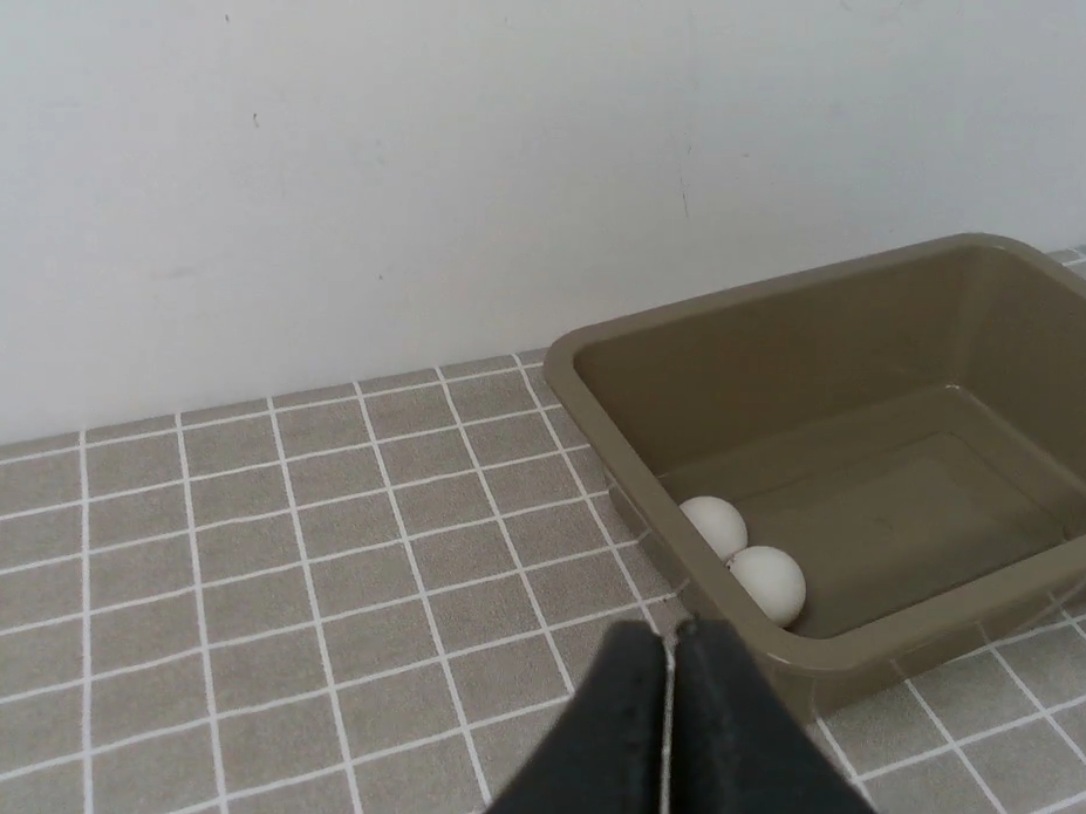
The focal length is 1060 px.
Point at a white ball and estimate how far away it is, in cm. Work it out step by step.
Position in the image: (763, 566)
Edges: (747, 548), (799, 611)
Size in the image = sqrt((799 - 747)^2 + (611 - 548)^2) = 82 px
Real size ≈ 3.7 cm
Distance from the camera = focal length * real size / size in the image = 1060 * 3.7 / 82 = 47.8 cm
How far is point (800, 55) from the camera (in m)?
0.587
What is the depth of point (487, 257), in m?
0.596
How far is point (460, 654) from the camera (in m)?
0.471
